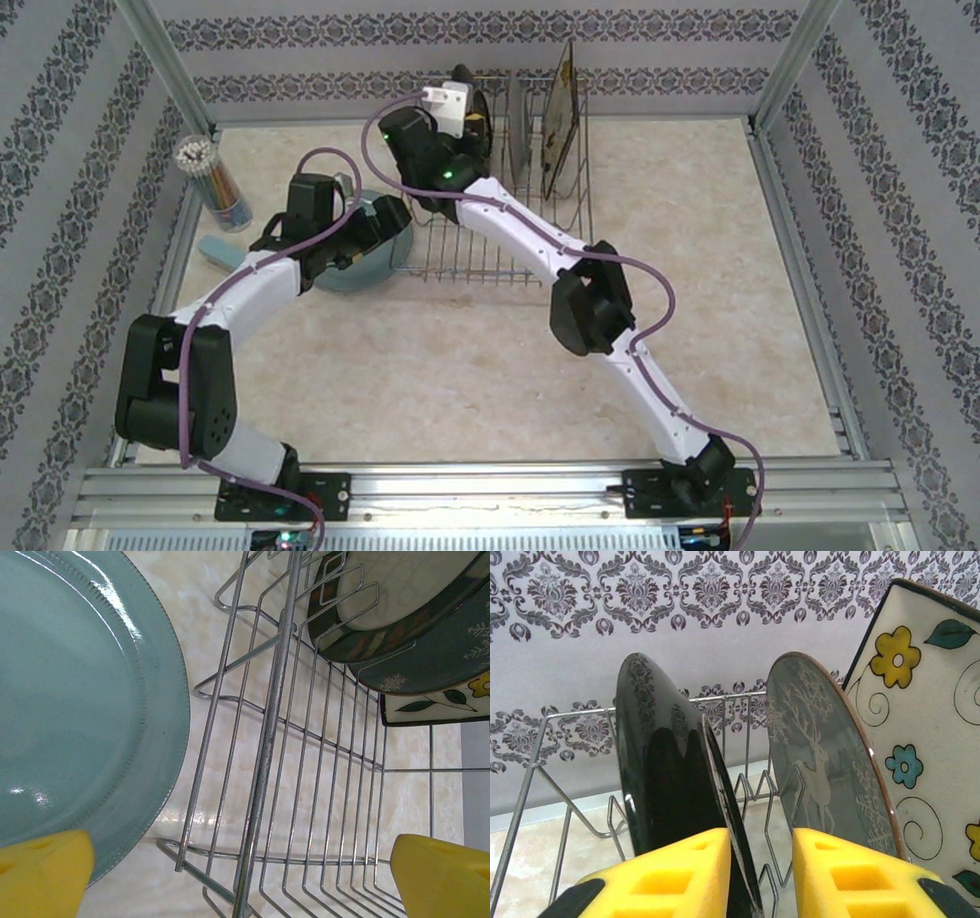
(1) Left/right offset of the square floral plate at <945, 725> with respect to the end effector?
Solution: 131 millimeters to the right
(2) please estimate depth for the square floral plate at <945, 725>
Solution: 232 millimeters
